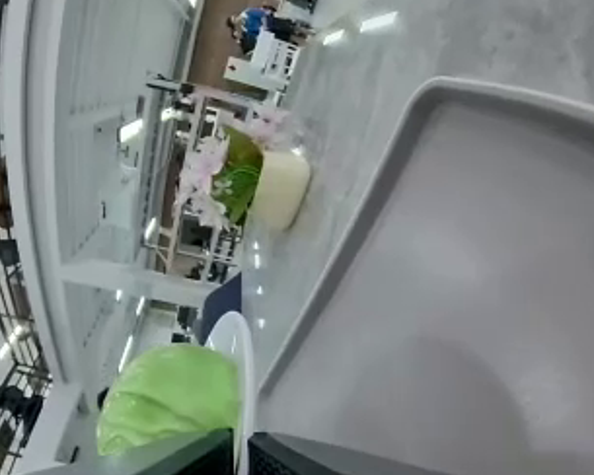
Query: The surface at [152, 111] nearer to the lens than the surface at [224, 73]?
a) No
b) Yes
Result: b
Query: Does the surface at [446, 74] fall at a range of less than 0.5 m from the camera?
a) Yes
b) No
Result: a
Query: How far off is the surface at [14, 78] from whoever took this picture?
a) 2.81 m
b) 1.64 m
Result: b
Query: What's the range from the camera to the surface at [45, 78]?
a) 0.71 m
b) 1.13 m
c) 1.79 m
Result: c
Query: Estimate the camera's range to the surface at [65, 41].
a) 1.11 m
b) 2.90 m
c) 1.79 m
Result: c
